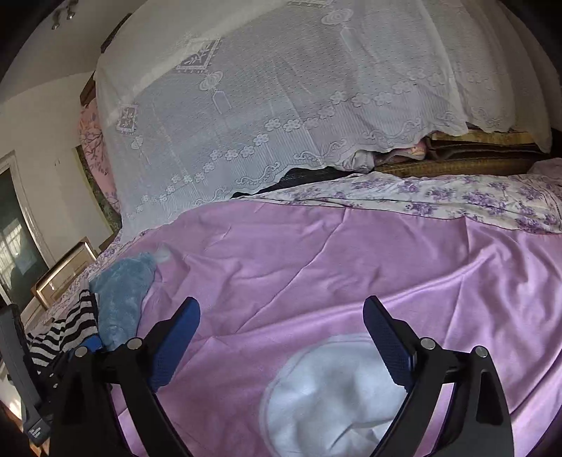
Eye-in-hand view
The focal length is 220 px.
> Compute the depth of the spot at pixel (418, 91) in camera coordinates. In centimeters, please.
37.1
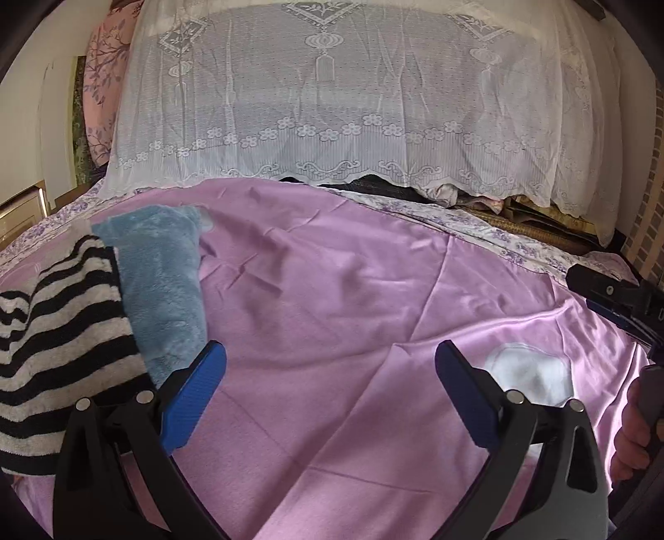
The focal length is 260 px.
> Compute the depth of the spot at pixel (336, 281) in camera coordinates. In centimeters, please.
31.8
